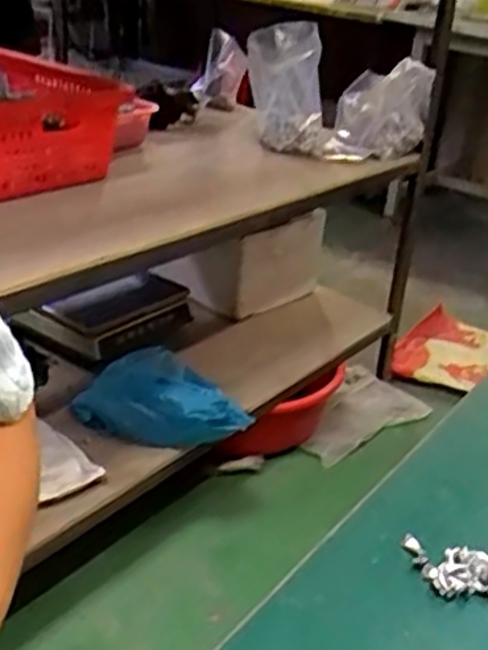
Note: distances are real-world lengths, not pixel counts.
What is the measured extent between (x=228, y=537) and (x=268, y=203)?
61.5 cm

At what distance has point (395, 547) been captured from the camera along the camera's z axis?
0.37 m

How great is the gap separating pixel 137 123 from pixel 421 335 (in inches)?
39.75

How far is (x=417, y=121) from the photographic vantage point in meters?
1.70

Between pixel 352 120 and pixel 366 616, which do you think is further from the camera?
pixel 352 120

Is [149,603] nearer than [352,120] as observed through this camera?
Yes

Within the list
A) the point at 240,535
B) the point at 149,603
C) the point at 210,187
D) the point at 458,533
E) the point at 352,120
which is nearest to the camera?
the point at 458,533

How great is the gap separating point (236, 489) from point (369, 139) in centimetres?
78.1

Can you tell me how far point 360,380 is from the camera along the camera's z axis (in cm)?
188.6

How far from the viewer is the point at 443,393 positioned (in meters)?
1.79

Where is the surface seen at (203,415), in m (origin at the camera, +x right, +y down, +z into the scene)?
(-0.066, 0.149, 1.278)

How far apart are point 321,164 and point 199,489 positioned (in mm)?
680

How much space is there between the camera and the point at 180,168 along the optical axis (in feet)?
5.38

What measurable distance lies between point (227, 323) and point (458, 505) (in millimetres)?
1309

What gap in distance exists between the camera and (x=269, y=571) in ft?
4.25

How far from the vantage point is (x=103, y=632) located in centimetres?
117.9

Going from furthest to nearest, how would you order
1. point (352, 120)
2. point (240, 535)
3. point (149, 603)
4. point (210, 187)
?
point (352, 120) → point (210, 187) → point (240, 535) → point (149, 603)

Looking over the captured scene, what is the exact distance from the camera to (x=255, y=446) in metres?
1.69

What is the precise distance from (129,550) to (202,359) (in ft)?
1.45

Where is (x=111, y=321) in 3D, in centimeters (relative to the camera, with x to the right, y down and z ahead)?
(-27.4, -0.7, 163.9)

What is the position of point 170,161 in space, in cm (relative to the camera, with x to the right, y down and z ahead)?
(-15.0, -33.6, 164.6)

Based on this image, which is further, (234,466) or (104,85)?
(234,466)

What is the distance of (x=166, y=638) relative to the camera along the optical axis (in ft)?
3.83
